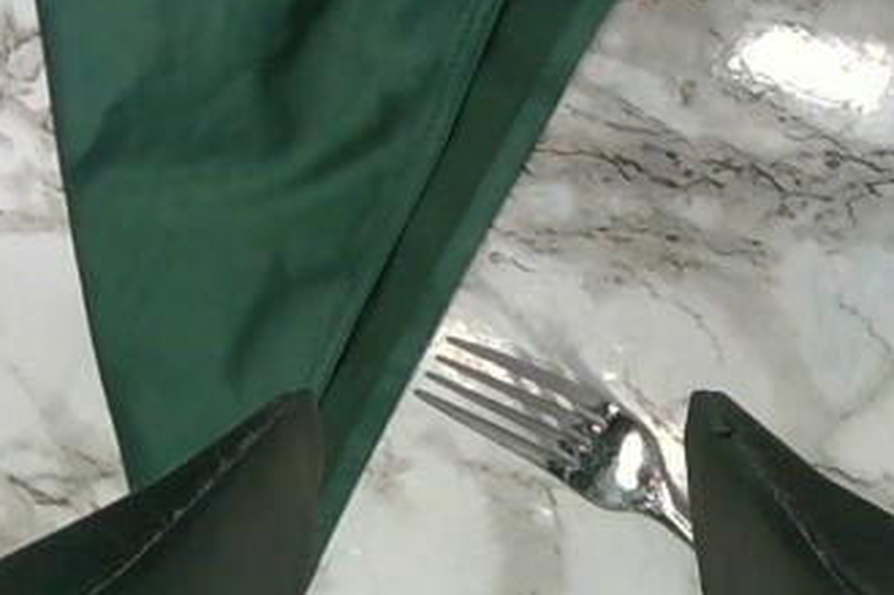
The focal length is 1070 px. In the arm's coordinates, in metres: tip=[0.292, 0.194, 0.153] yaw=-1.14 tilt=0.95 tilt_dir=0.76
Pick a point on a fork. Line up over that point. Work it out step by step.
Fork: pixel (569, 427)
Going straight down, the gripper lands at: (740, 355)
Error right in the picture ≈ -0.048 m
Error up in the picture ≈ -0.021 m
Picture right, in the arm's axes = (cos(yaw), sin(yaw)) = (cos(-1.14), sin(-1.14)) = (0.418, -0.909)
Picture up, in the arm's axes = (-sin(yaw), cos(yaw)) = (0.909, 0.418)
Move = error right · picture right + error up · picture up = -0.048 · (0.418, -0.909) + (-0.021) · (0.909, 0.418) = (-0.039, 0.035) m
Target = tip + move = (0.292, 0.194) + (-0.039, 0.035) = (0.253, 0.229) m
Distance to move = √((-0.039)² + 0.035²) = 0.052 m
Lined up before moving (within 0.02 m)? 0.052 ≥ 0.02, so no
